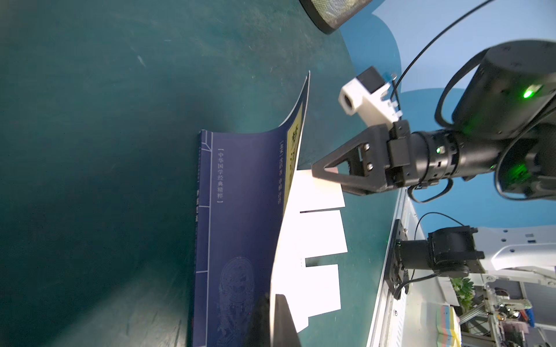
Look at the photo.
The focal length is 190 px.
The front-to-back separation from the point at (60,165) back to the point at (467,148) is 9 centimeters.
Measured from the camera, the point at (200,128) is 18 centimeters away.
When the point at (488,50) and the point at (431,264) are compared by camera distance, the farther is the point at (431,264).
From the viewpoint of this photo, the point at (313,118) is 32 centimeters away.
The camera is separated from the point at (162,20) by 17 centimeters.
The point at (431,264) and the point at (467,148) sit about 30 centimeters from each other.
